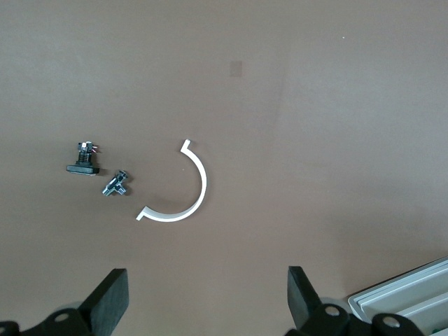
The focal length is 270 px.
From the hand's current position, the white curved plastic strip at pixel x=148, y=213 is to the left.
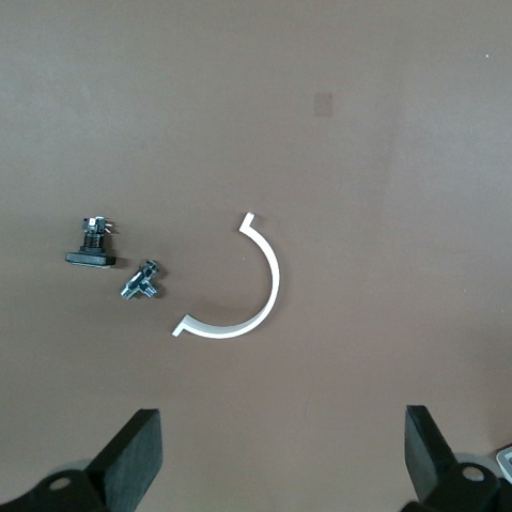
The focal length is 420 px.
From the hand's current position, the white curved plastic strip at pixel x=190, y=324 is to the left.
